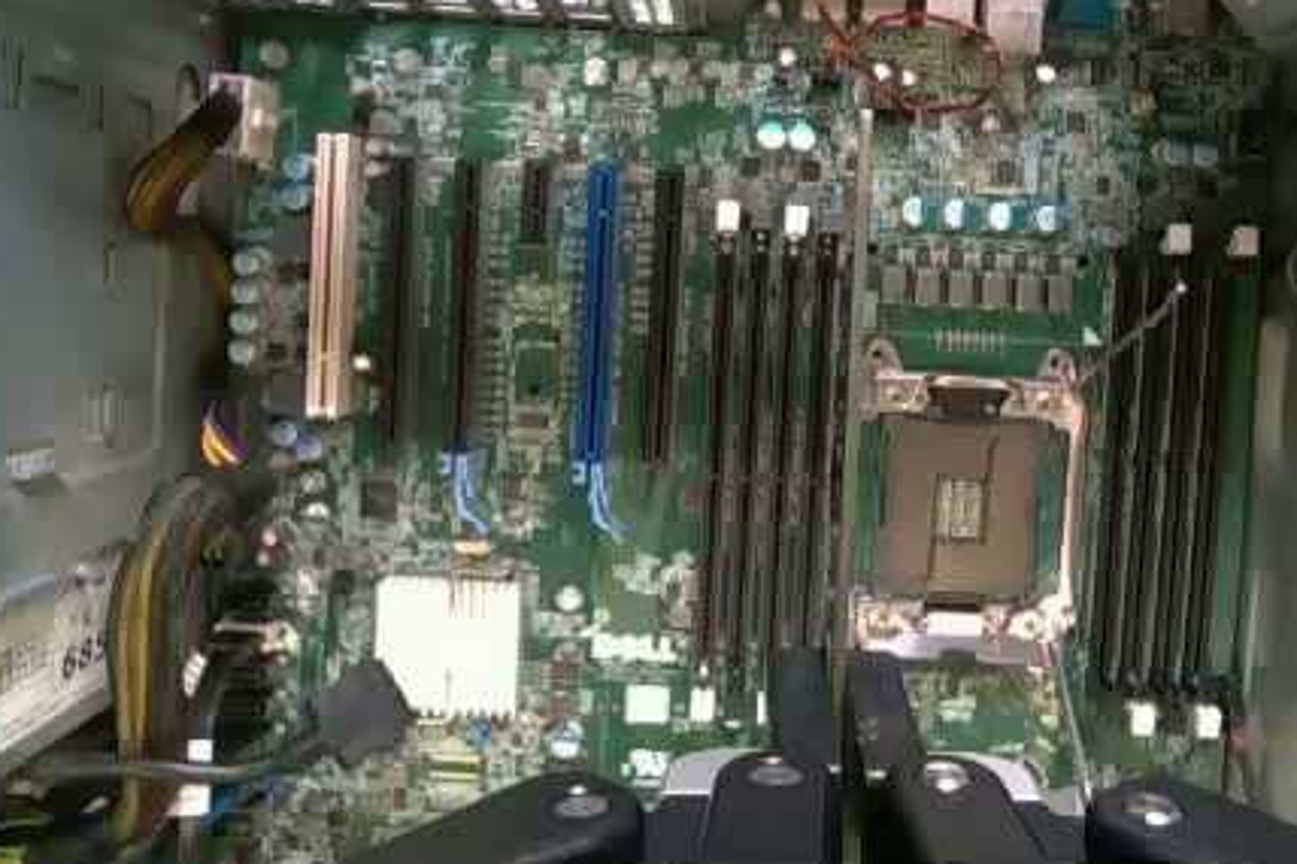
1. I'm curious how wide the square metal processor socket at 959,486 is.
49 mm.
